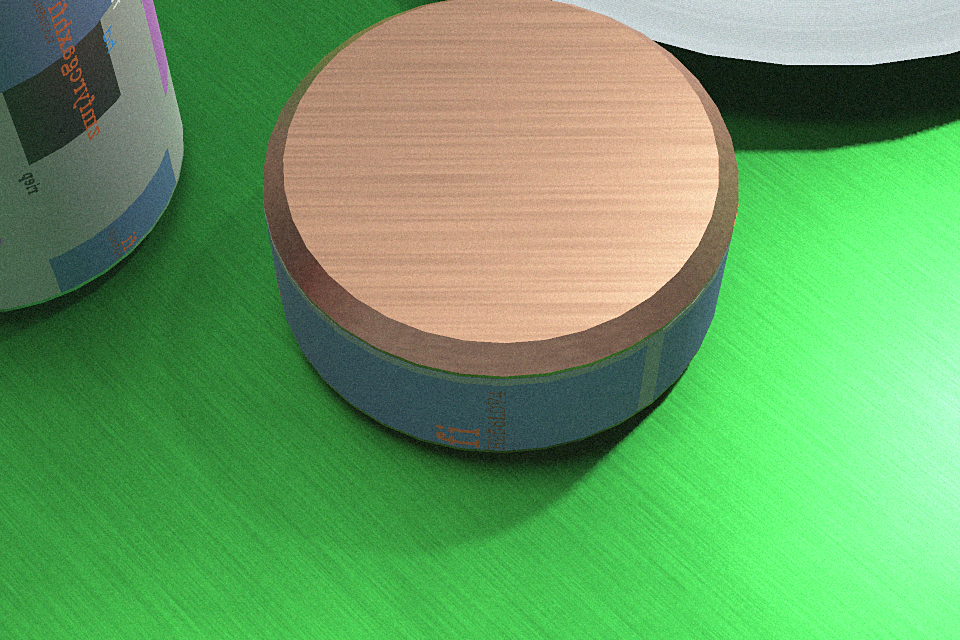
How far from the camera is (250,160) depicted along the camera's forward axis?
338mm

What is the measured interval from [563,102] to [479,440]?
6.3 centimetres

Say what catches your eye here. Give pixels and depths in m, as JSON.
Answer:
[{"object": "can", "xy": [500, 221], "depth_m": 0.287}]

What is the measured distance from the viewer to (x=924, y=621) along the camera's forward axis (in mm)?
285

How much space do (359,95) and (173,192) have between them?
0.162 ft

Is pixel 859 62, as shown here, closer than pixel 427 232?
No

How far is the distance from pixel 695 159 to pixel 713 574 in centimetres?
7.3

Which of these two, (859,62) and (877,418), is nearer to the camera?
(877,418)

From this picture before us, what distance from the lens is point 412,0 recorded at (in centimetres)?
36.2

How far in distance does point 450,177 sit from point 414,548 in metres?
0.07

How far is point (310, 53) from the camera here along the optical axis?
0.35m

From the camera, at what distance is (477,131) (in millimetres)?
298

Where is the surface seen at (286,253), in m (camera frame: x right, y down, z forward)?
(-0.033, -0.011, 0.287)

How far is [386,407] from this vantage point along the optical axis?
0.965ft

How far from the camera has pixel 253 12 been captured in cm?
36.0

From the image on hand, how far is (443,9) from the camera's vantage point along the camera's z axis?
31.3 centimetres

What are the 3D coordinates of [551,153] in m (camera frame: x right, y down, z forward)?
(0.013, -0.029, 0.295)

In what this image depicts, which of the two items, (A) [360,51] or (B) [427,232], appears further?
(A) [360,51]
